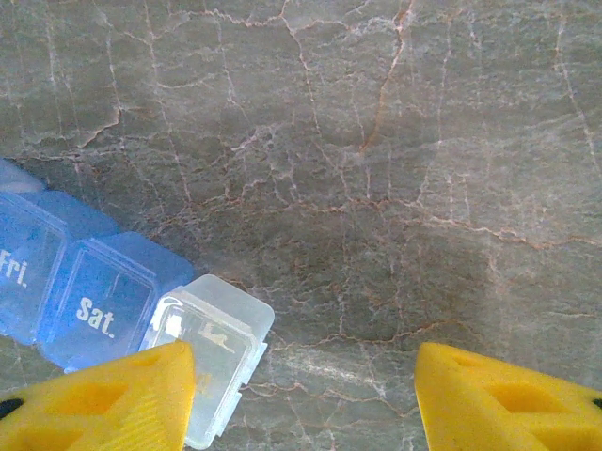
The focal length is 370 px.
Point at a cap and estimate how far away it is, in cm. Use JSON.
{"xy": [116, 276], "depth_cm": 9.6}
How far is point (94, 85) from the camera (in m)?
0.115
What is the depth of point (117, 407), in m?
0.061
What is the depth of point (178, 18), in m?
0.107
